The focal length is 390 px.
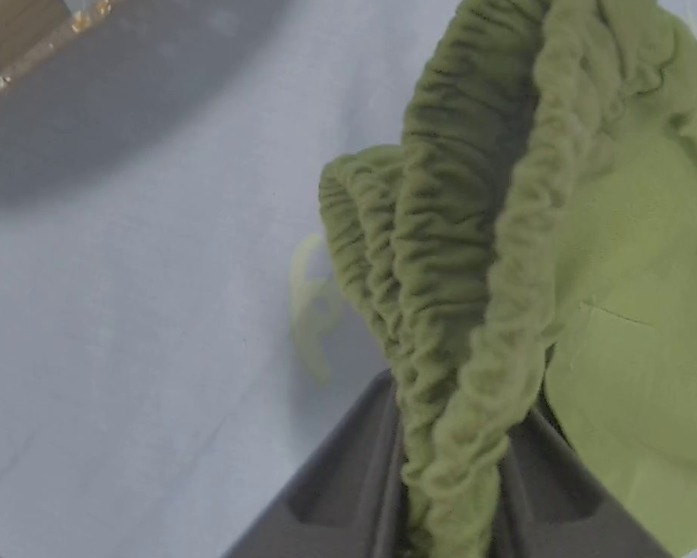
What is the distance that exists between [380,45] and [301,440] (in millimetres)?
166

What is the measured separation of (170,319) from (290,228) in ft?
0.178

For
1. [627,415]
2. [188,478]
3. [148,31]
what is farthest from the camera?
[627,415]

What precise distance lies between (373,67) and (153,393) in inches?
5.98

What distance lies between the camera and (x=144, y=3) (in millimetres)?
122

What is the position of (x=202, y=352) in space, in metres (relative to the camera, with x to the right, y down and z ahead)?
(-0.052, 0.028, 0.145)

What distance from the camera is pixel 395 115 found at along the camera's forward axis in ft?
0.506

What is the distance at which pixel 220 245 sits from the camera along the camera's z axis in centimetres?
14.2

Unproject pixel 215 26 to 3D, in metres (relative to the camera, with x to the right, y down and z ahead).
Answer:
(-0.056, -0.092, 0.131)

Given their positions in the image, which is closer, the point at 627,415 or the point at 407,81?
the point at 407,81

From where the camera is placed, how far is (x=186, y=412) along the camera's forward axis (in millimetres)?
145

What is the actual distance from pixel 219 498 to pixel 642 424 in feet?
0.801

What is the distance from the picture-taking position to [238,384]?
0.149 metres

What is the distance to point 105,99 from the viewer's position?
0.124m

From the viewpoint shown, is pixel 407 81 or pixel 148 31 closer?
pixel 148 31

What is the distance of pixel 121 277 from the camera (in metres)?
0.134

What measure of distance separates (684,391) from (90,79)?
0.386 metres

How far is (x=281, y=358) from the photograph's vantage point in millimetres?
153

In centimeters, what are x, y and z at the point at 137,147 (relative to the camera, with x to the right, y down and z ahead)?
(-7.7, -4.2, 13.0)

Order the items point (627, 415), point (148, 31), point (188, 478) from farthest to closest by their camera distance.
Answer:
point (627, 415)
point (188, 478)
point (148, 31)

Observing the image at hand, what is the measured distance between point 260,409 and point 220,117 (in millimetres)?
108

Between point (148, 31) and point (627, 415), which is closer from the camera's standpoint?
point (148, 31)

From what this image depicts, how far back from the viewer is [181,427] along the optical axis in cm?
14.5
